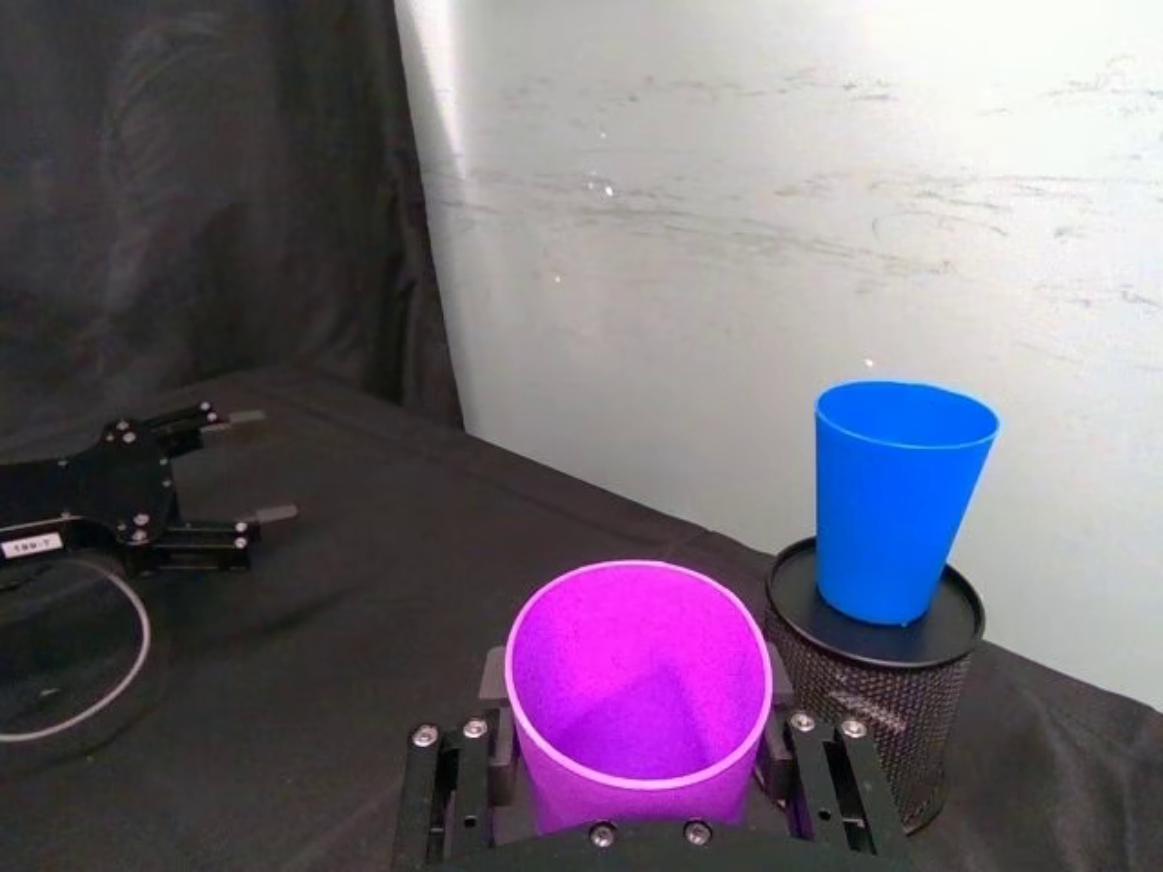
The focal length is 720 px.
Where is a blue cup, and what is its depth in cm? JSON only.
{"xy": [902, 449], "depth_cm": 23.9}
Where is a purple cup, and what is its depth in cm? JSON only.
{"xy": [636, 662], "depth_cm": 16.5}
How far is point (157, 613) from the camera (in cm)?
44.5
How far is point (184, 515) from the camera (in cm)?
55.7
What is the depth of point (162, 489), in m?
0.350
